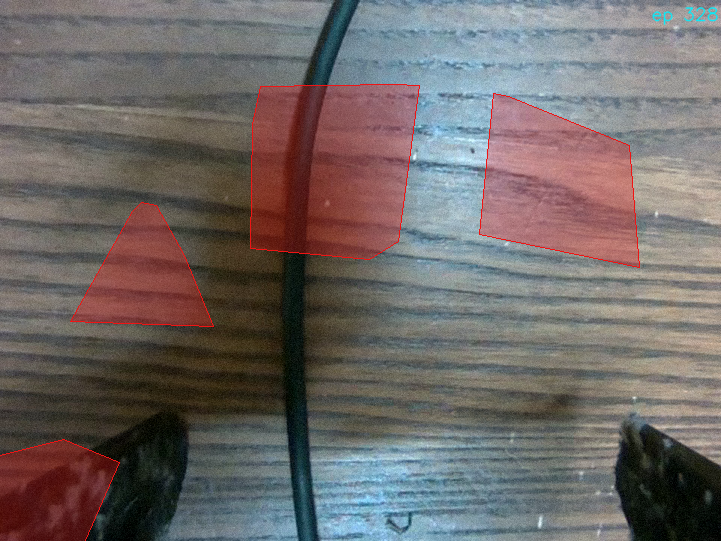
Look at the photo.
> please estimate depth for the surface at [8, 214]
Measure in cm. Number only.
9.4
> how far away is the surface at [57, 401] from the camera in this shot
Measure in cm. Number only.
9.9
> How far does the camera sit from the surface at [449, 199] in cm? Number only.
9.8
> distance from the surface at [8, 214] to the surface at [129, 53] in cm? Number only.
3.6
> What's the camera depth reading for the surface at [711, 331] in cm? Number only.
10.5
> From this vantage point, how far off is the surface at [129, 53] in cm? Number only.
9.1
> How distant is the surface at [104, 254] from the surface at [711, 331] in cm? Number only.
13.0
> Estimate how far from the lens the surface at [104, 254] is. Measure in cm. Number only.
9.6
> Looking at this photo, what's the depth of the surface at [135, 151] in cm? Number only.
9.3
